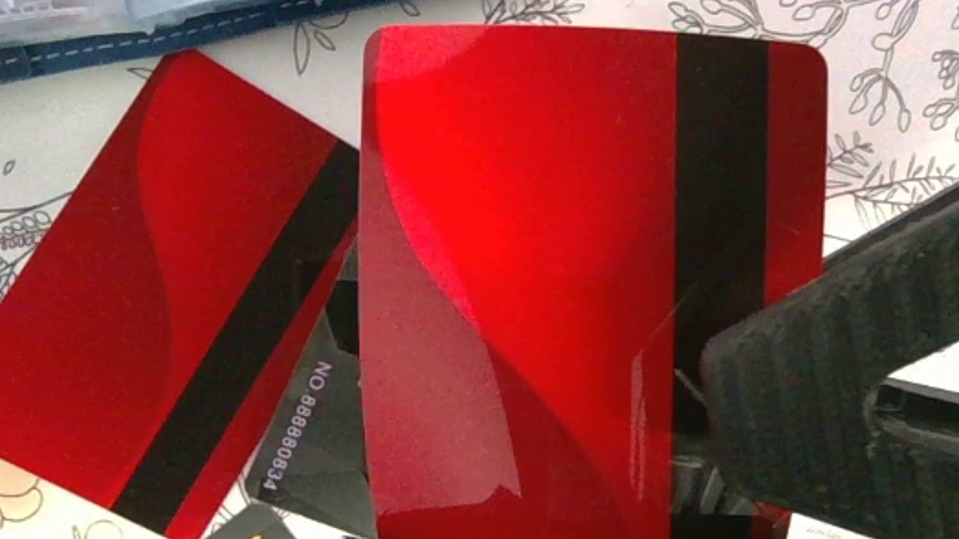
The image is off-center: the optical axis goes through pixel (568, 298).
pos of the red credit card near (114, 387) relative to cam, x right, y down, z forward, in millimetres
(-88, 17, 152)
